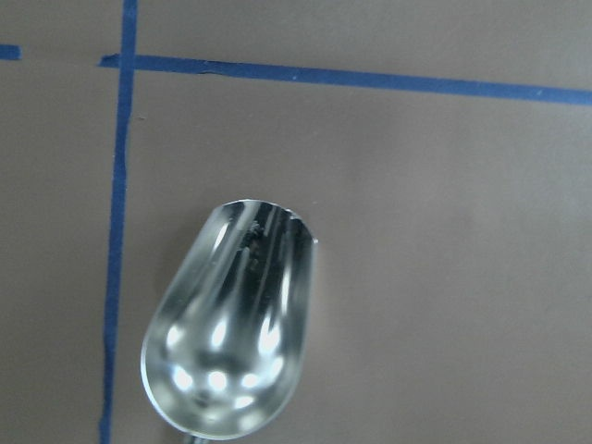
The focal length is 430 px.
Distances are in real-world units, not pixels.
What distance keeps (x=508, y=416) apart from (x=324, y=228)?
0.199 meters

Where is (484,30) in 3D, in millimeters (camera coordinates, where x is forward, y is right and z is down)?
(299, 131, -134)

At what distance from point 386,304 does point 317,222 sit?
79 mm

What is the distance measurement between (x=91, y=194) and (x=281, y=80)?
0.157 m

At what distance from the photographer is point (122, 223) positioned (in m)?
0.306

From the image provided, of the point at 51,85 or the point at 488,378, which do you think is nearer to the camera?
the point at 51,85

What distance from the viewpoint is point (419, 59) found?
0.984 feet

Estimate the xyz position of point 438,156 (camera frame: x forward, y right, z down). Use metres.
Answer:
(0.305, 0.101, -0.046)

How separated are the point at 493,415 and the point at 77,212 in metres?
0.341

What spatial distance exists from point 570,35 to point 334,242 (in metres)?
0.222

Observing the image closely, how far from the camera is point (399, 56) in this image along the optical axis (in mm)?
299

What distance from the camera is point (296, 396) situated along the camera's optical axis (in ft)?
1.039

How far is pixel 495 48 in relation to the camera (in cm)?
30.0

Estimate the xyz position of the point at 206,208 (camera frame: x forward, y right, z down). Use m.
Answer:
(0.306, -0.065, -0.009)

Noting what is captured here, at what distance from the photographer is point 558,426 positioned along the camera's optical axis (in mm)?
322

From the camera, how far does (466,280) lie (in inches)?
12.30

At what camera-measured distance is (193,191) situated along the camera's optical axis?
0.305m

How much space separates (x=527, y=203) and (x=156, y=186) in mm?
267

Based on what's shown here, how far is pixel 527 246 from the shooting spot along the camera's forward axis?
1.021 ft
